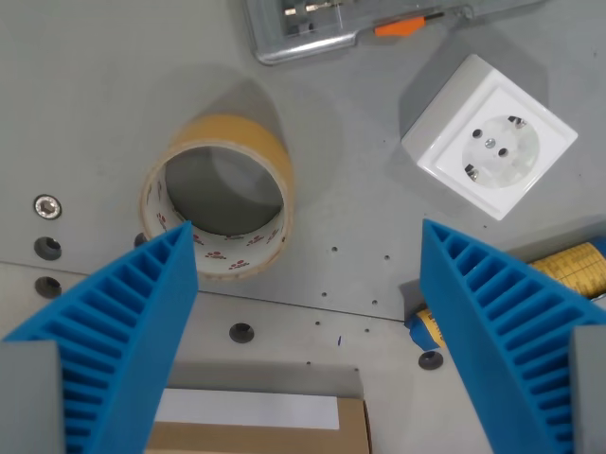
The white socket measures 73mm across.
